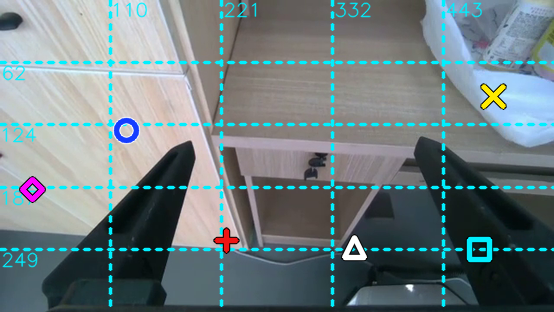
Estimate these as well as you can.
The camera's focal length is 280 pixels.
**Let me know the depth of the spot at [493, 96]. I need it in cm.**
38.8 cm

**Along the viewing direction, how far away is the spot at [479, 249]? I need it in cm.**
8.8 cm

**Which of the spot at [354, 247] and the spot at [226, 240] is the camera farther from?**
the spot at [354, 247]

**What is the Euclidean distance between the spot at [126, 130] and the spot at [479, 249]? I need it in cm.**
45.7 cm

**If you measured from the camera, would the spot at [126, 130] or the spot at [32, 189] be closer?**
the spot at [126, 130]

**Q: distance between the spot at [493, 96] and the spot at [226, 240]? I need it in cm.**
74.9 cm

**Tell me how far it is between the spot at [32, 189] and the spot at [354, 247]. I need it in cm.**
95.9 cm

